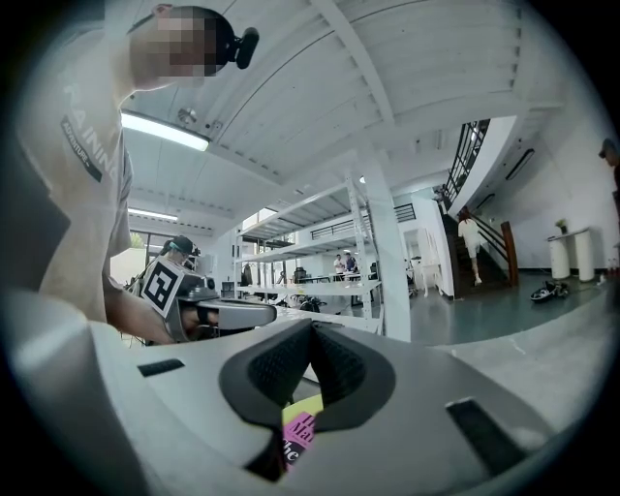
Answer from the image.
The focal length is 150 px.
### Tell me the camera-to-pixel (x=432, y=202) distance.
approximately 8.5 ft

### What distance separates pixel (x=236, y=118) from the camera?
approximately 4.2 ft

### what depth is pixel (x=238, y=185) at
approximately 8.5 ft

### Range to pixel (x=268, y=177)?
approximately 7.5 ft

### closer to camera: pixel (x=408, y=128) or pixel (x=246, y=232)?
pixel (x=408, y=128)

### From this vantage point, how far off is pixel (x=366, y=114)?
approximately 4.5 ft

